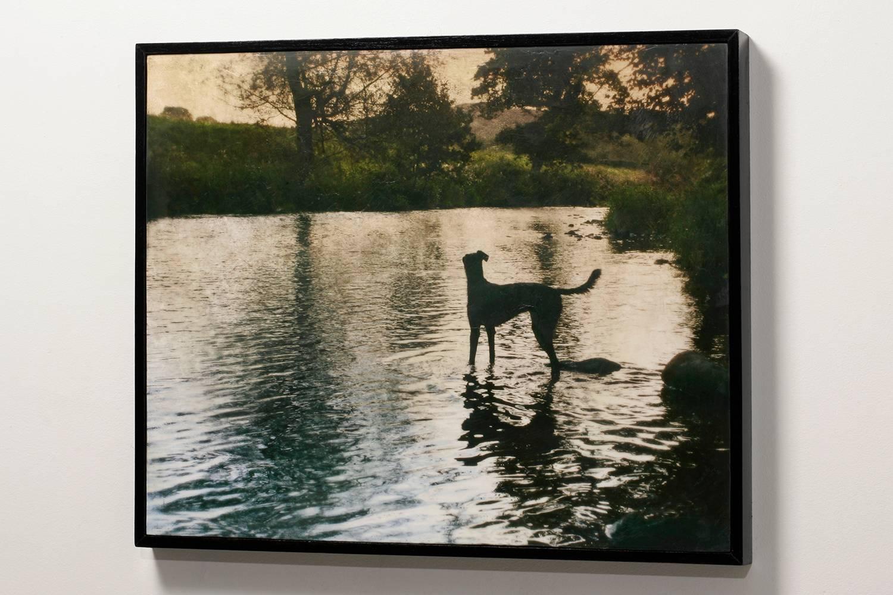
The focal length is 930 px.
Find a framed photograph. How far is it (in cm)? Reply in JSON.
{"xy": [447, 294], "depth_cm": 89.9}
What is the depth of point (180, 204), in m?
0.922
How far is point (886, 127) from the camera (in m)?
0.886
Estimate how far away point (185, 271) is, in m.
0.921
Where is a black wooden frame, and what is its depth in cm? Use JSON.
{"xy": [737, 302], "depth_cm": 87.6}
